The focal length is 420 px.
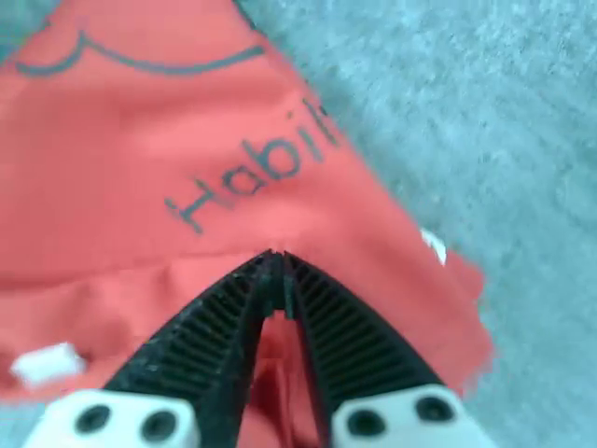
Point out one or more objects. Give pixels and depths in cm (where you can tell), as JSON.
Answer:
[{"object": "small white tag", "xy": [42, 365]}, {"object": "red shirt", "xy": [113, 122], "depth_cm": 13.4}]

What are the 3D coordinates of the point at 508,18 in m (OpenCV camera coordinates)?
(0.075, -0.069, 0.147)

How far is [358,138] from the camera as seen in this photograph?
0.155 m

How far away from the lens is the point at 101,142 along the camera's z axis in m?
0.136

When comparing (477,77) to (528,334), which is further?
(528,334)

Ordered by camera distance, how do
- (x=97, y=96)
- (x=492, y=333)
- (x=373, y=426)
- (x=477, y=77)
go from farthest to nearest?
(x=492, y=333) → (x=477, y=77) → (x=97, y=96) → (x=373, y=426)

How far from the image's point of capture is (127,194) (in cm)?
14.1

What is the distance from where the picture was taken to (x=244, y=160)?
138 mm

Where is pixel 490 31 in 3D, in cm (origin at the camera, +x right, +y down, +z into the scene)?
(6.8, -6.5, 14.8)

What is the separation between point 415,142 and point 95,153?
0.364ft

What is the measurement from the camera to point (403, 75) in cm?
15.0

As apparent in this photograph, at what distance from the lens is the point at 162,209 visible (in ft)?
0.470

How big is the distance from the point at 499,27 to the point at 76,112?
14.4cm

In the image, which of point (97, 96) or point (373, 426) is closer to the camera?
point (373, 426)

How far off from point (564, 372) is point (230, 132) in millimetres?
186

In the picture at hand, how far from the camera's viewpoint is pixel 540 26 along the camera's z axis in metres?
0.149

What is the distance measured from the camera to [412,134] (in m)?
0.156

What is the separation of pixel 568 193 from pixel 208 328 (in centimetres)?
15.0
